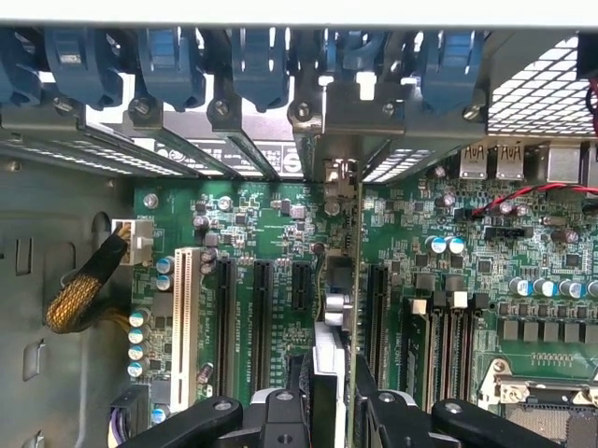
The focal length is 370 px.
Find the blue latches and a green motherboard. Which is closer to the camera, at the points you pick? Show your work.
Blue latches: pixel (262, 61), depth ≈ 7.6 cm
Green motherboard: pixel (253, 211), depth ≈ 20.3 cm
Depths: 7.6 < 20.3
Closer to the camera: blue latches
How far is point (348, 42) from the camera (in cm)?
7.9
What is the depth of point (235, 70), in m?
0.077
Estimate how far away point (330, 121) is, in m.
0.092
